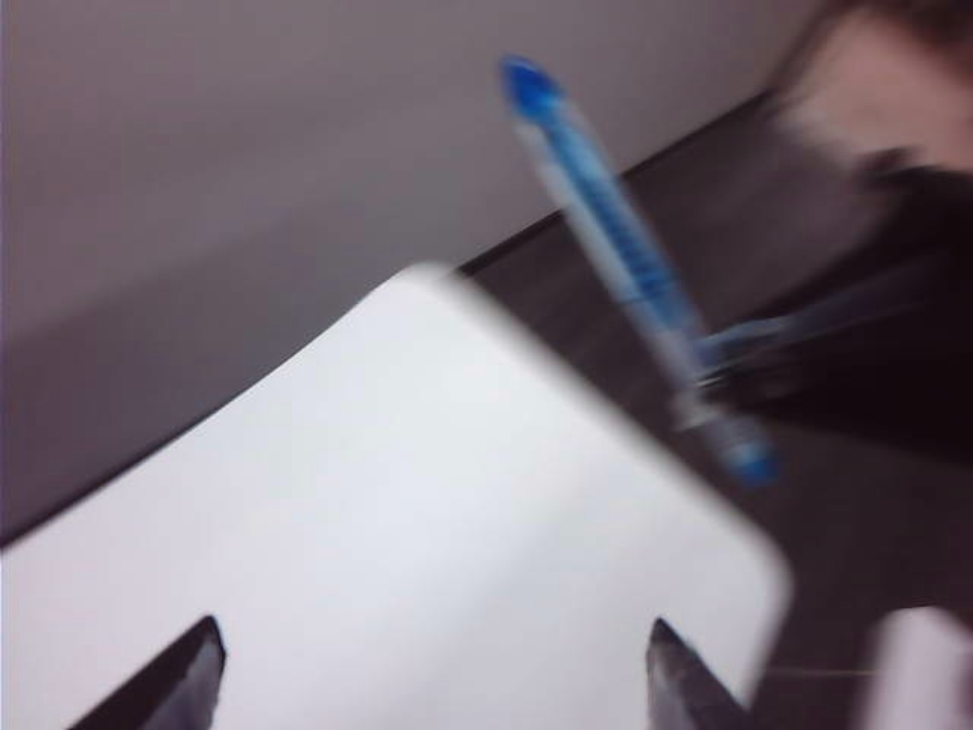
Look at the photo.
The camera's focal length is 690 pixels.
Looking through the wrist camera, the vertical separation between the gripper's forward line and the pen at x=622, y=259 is 2.1 centimeters up.
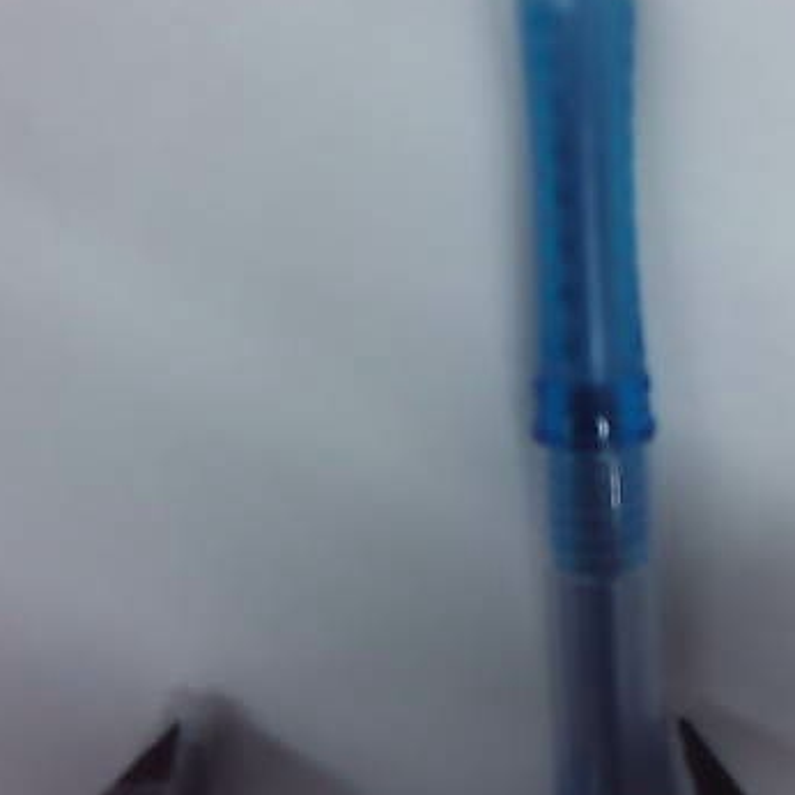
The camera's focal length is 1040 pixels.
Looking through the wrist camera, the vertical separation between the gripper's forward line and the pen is 3.0 centimeters up.
